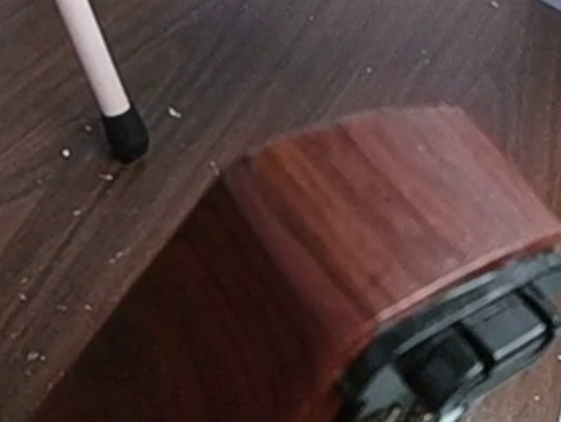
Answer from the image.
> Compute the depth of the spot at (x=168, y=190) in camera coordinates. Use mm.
325 mm.
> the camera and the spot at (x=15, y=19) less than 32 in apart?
Yep.
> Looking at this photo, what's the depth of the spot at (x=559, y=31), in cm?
57.8 cm.
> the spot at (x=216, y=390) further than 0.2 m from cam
Nope.
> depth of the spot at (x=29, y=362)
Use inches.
9.8 in.
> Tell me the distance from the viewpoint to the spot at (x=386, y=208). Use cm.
7.1 cm.
